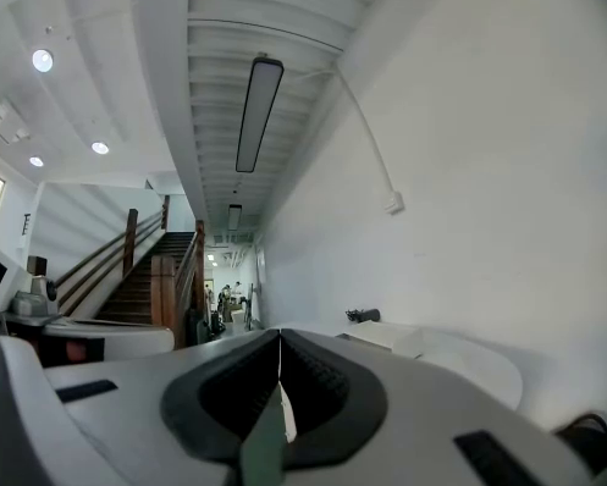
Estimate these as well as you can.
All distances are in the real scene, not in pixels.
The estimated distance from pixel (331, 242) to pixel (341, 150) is 2ft.
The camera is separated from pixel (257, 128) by 4ft.
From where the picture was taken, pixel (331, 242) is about 5ft away.
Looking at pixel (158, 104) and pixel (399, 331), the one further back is pixel (158, 104).
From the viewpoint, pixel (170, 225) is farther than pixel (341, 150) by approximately 10ft.
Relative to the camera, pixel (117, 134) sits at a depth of 7ft.
